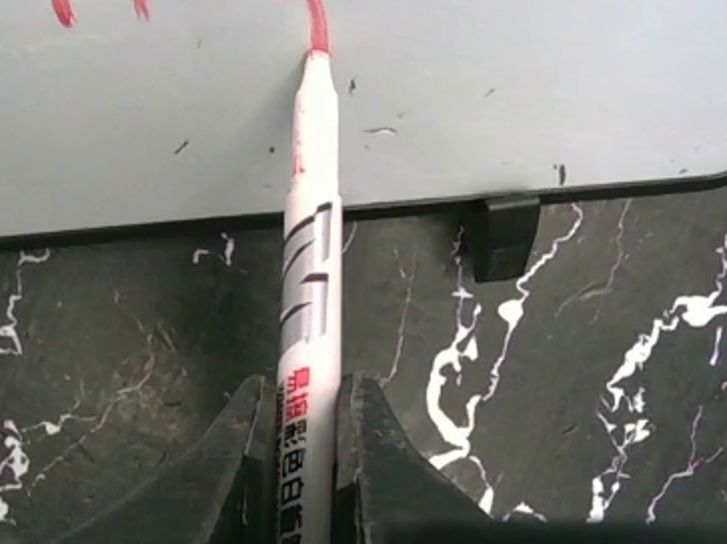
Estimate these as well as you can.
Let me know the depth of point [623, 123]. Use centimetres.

19.1 centimetres

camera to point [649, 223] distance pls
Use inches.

9.7 inches

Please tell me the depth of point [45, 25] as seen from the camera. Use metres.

0.148 metres

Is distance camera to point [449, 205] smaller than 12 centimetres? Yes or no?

no

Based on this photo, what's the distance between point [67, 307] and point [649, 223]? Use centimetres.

16.2 centimetres

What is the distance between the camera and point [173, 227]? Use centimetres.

20.4 centimetres

